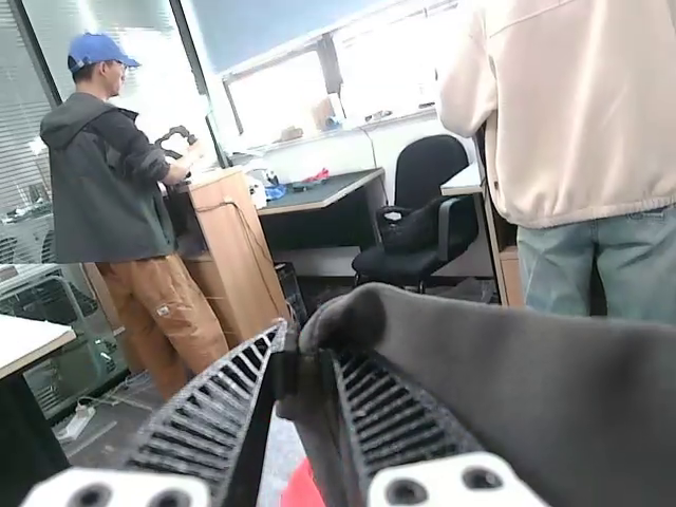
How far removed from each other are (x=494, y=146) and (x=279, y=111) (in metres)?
1.856

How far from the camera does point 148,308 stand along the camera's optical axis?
1.875 metres

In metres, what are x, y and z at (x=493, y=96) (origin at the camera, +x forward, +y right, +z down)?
(1.061, 0.369, -0.335)

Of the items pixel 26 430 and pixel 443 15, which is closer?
pixel 26 430

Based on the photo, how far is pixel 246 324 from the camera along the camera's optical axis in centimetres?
214.3

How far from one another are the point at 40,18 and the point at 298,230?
178.5cm

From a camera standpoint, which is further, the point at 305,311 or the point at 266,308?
the point at 305,311

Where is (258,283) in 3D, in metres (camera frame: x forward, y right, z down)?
(2.229, -0.316, 0.161)

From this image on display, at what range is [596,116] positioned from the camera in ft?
3.037

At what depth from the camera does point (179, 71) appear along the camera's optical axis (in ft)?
10.066

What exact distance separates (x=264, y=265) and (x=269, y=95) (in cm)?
107.0

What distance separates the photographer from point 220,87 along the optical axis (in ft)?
9.506

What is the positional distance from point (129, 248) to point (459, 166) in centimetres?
139.8

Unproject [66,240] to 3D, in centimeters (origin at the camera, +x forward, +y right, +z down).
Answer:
(172.3, -93.0, -3.1)

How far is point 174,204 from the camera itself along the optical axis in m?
2.023

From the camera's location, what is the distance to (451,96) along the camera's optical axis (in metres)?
1.138

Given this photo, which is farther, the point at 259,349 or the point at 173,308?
the point at 173,308

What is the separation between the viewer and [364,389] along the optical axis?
101 millimetres

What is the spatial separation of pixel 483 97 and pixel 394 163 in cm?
130.7

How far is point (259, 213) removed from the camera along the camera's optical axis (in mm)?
2281

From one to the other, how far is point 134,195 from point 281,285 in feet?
3.088

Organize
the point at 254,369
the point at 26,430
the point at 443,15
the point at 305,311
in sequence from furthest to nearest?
the point at 305,311
the point at 443,15
the point at 26,430
the point at 254,369

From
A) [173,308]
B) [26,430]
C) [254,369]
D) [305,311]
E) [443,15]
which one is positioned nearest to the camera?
[254,369]
